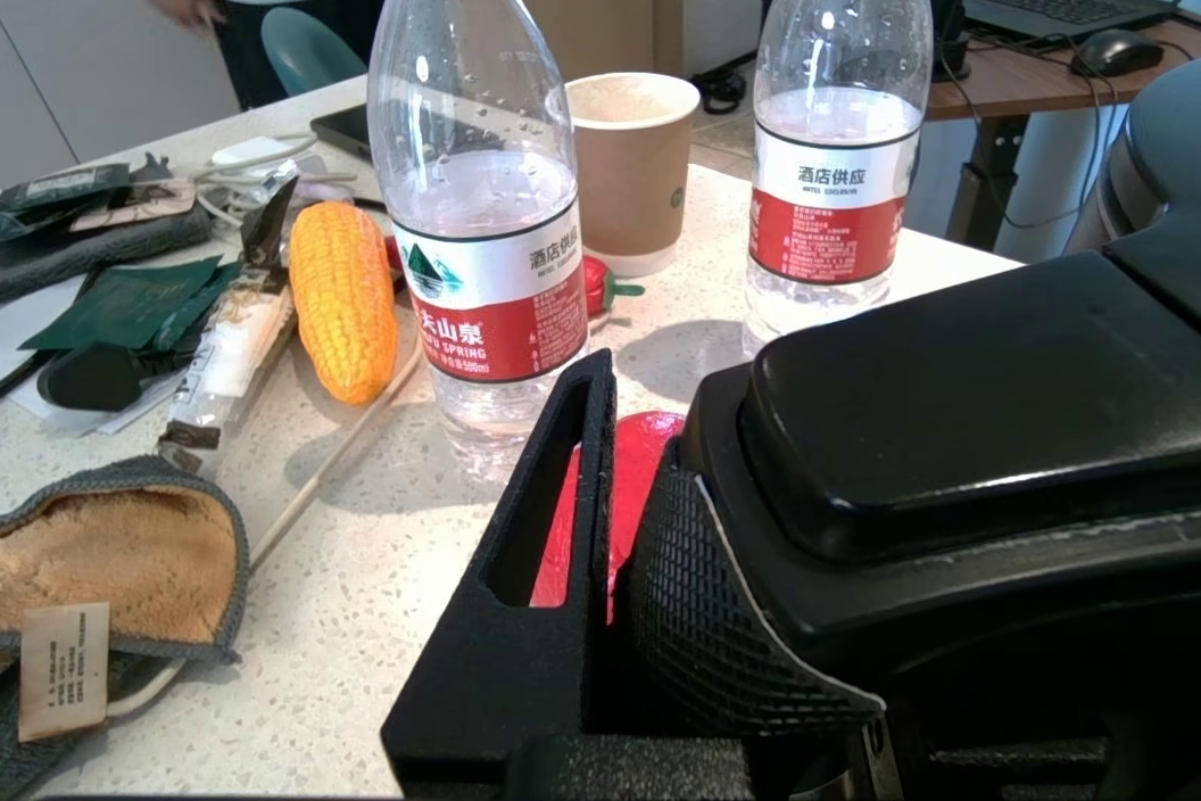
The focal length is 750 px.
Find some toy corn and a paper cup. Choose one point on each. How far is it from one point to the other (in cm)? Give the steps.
Toy corn: at (342, 298), depth ≈ 34.2 cm
Paper cup: at (630, 170), depth ≈ 37.6 cm
Gap across the image ≈ 15.0 cm
Depth gap = 37.6 - 34.2 = 3.4 cm
Straight-line distance = √(gap across the image² + depth gap²) = √(15.0² + 3.4²) = 15.4 cm
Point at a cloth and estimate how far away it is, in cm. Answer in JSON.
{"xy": [60, 579], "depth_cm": 22.5}
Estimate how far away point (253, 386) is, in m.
0.326
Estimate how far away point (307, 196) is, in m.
0.453
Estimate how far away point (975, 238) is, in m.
1.219
